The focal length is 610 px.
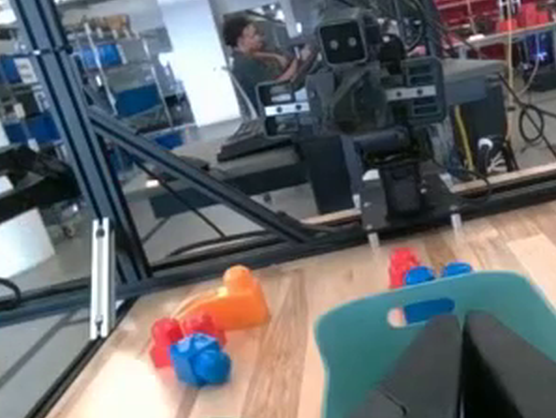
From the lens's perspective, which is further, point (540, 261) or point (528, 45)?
point (528, 45)

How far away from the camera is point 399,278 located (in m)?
0.56

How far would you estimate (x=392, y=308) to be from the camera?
40.8 centimetres

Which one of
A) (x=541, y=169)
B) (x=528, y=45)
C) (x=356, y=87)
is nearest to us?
(x=356, y=87)

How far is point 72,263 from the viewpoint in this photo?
450.3cm

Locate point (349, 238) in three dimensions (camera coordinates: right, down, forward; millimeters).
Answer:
(92, 38, 765)

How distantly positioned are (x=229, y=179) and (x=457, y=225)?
547 millimetres

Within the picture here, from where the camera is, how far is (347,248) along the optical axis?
0.77 metres

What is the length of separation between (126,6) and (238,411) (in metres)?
4.86

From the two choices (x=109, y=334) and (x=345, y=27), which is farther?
(x=109, y=334)

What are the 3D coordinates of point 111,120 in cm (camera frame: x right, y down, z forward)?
(-18.9, -10.3, 76.8)

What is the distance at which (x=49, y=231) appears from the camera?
5.21 m

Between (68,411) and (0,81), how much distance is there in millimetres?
4876

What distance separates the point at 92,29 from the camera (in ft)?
15.86

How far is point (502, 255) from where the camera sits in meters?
0.61

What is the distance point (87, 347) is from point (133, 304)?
109 mm

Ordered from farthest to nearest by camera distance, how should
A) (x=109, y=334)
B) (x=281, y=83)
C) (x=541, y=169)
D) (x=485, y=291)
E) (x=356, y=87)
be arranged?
(x=541, y=169) > (x=109, y=334) > (x=281, y=83) > (x=356, y=87) > (x=485, y=291)

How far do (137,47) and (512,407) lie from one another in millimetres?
5120

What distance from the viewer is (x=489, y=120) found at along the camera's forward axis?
1.57 metres

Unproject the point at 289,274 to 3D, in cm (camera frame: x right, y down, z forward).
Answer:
(1.7, 7.9, 73.9)

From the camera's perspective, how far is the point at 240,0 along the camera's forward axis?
4.73m

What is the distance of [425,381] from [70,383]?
0.61 m

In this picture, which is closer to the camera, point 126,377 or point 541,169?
point 126,377
